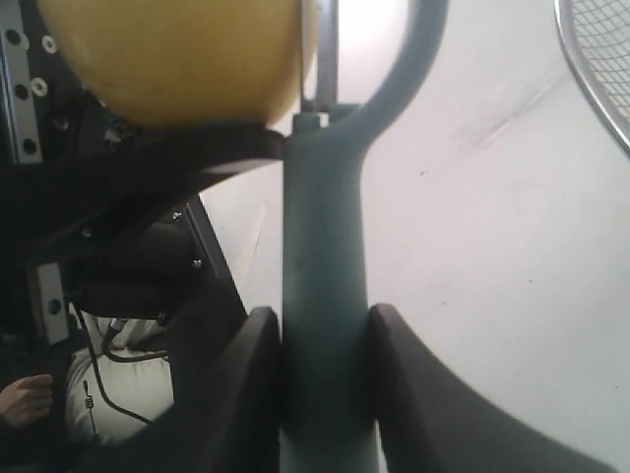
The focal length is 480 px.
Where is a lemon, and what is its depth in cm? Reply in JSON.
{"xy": [176, 55], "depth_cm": 8.8}
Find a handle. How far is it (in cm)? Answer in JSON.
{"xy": [323, 296], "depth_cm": 9.9}
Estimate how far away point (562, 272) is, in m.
0.234
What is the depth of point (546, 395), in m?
0.226
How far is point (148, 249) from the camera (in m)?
0.443
